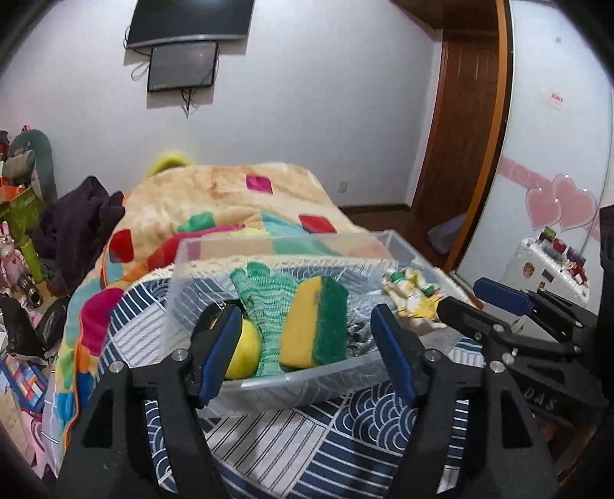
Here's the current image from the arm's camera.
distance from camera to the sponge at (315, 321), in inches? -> 5.6 inches
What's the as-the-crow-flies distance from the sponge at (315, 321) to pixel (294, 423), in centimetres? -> 9.5 centimetres
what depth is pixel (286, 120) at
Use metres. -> 1.386 metres
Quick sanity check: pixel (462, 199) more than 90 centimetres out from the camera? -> Yes
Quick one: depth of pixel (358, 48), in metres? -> 1.233 metres
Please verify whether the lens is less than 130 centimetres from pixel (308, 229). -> Yes
